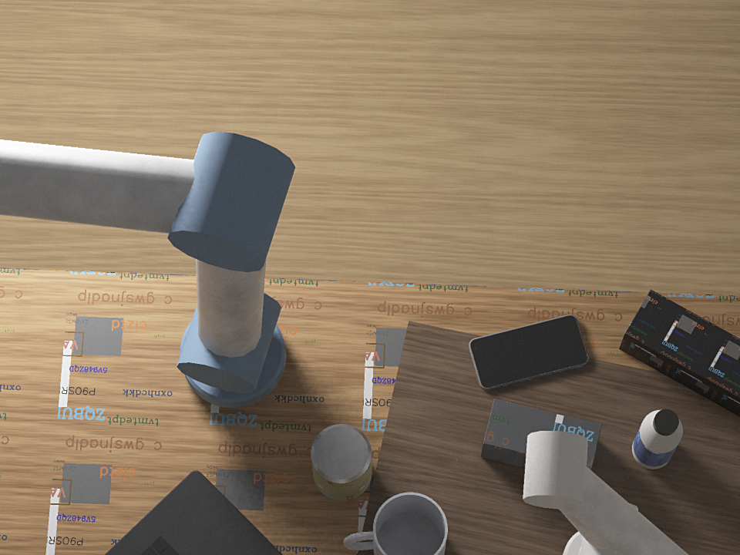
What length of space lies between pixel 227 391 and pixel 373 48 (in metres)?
1.086

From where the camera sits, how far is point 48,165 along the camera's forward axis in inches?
89.86

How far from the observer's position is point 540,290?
2.891 meters

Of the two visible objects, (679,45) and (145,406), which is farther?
(679,45)

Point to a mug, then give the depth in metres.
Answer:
(405, 528), 2.789 metres

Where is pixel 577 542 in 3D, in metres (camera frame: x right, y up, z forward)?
(0.256, -0.326, 2.752)

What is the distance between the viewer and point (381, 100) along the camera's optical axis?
3717mm

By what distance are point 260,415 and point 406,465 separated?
7.76 inches

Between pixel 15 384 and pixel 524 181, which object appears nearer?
pixel 15 384

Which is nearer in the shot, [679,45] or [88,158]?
[88,158]

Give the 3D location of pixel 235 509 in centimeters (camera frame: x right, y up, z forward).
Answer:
(-16.8, -28.9, 279.2)

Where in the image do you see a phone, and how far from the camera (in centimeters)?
(528,352), 285.5 centimeters

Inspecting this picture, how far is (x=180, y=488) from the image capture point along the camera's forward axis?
2800 millimetres

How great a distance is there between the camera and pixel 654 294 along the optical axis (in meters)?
2.812

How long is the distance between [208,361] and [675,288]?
1.141 metres

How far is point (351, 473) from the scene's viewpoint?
2.705 metres

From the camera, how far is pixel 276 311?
2.767 m

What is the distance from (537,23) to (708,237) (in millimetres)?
465

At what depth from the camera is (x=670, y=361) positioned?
9.173 ft
